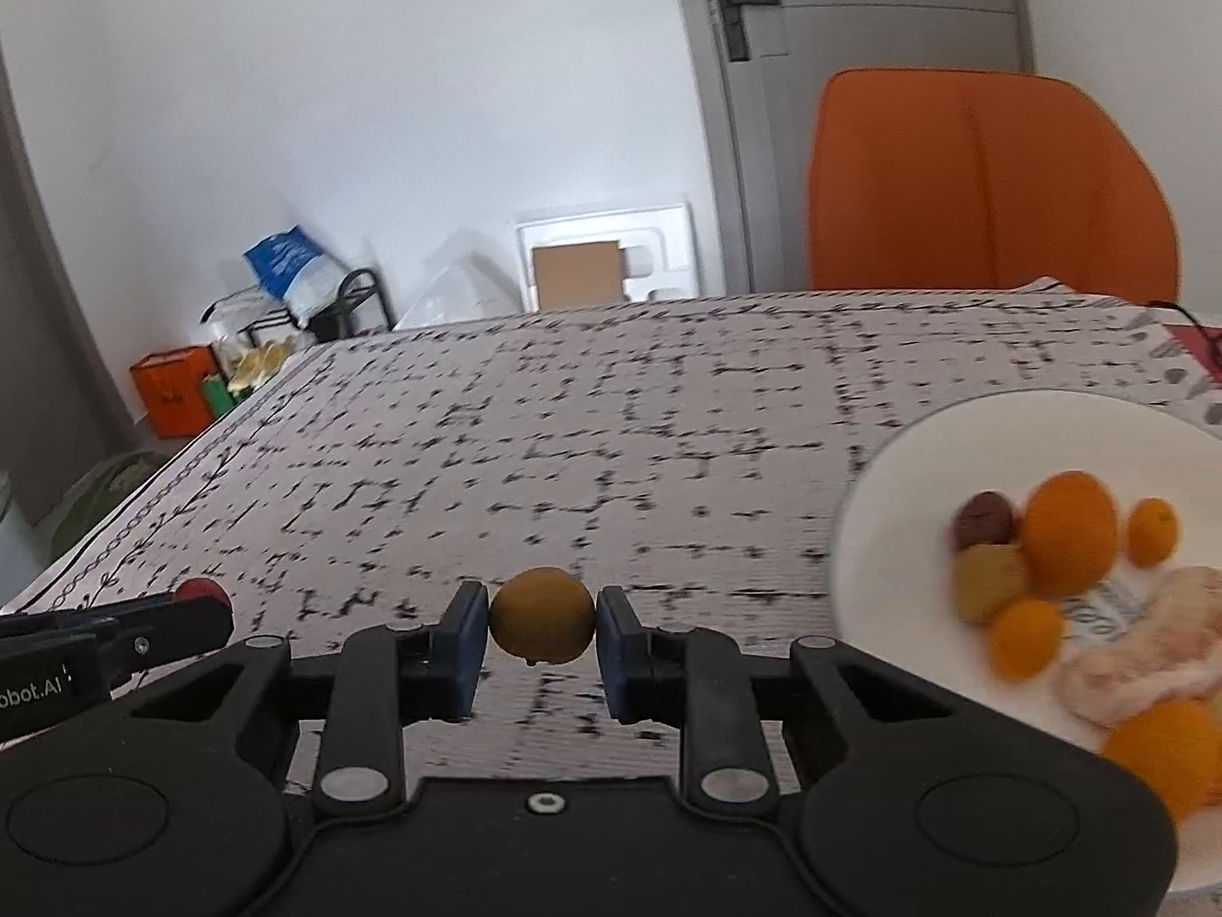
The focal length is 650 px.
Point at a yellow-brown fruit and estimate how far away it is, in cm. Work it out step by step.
Location: (542, 615)
Edges: (542, 567), (542, 662)
Size in pixels = 662 − 567 = 95 px
Actual size ≈ 2.0 cm
Depth = focal length × actual size ÷ size in pixels = 650 × 2.0 ÷ 95 = 13.7 cm
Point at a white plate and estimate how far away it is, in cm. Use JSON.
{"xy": [902, 444], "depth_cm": 20.6}
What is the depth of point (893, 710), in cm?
7.1
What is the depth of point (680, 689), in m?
0.092
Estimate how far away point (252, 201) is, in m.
1.852
